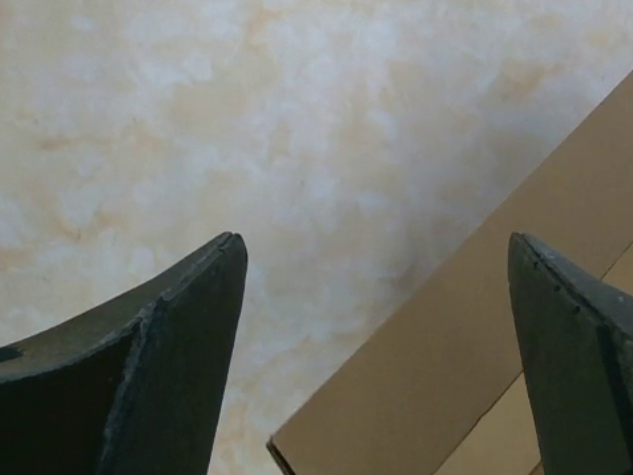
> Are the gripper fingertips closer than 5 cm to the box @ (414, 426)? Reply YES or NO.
NO
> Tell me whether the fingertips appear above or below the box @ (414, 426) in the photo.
above
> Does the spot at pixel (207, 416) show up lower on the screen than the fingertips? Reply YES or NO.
YES
